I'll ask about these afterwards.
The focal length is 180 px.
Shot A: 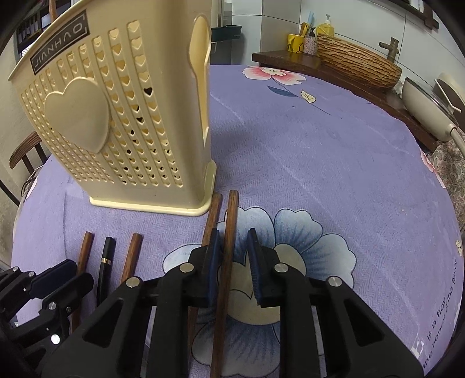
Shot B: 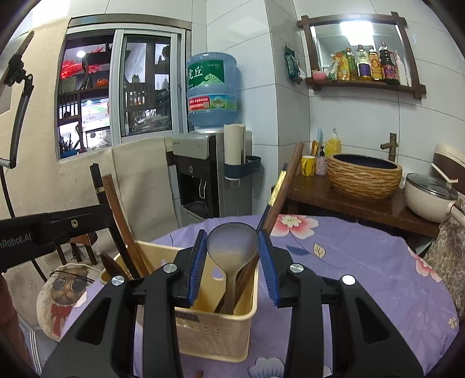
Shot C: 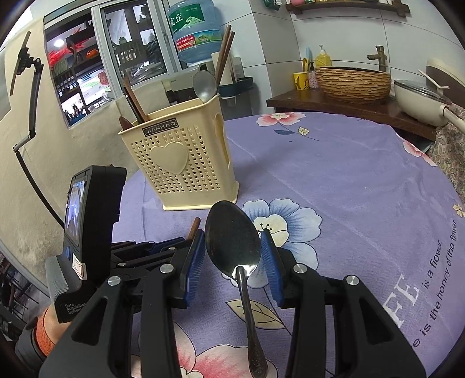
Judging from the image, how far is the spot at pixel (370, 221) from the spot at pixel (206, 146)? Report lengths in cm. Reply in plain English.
Looks like 22.9 cm.
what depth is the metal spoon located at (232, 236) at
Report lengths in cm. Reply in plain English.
It's about 11.7 cm away.
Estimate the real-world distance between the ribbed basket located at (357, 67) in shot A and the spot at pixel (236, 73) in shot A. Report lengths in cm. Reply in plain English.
Close to 44.0 cm.
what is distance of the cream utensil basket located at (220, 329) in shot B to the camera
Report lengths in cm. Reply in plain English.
Its depth is about 10.6 cm.
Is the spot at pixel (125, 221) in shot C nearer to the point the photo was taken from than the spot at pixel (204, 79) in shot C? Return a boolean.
false
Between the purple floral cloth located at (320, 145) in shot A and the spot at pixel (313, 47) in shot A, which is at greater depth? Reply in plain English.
The spot at pixel (313, 47) in shot A is more distant.
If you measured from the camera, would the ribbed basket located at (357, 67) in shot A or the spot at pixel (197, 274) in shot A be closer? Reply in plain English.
Going with the spot at pixel (197, 274) in shot A.
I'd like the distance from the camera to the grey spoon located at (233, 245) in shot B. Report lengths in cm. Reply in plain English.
That's 11.8 cm.
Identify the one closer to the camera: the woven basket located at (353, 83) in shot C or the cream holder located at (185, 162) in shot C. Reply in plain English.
The cream holder is closer.
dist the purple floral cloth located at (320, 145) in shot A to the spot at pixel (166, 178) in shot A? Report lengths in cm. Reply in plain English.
Just about 17.8 cm.
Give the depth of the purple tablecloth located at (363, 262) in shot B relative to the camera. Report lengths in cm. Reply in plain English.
The camera is 28.8 cm from the purple tablecloth located at (363, 262) in shot B.
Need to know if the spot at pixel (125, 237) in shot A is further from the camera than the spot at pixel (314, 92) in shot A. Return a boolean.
false
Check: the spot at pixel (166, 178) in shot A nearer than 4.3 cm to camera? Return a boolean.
false
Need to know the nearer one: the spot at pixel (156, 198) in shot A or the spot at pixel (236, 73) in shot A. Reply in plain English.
The spot at pixel (156, 198) in shot A is closer to the camera.
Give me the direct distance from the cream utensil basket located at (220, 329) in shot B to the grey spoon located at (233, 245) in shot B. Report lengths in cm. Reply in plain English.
That's roughly 7.2 cm.
